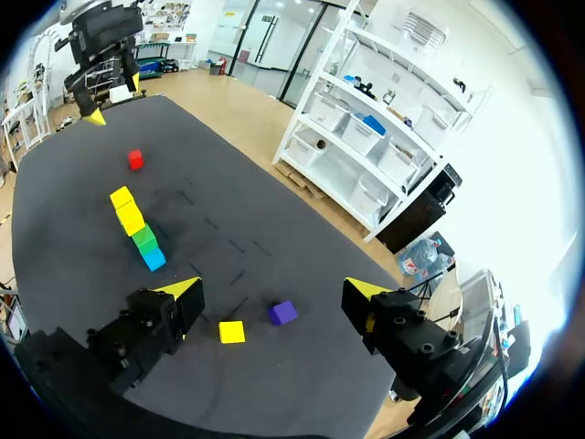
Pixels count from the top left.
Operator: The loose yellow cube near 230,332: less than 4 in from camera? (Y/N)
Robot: N
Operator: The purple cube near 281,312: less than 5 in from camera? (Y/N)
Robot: N
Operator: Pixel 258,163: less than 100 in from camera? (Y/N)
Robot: Y
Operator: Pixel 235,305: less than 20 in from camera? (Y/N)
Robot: Y
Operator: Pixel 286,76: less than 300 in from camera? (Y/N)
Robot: Y
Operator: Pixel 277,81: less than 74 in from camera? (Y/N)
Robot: N
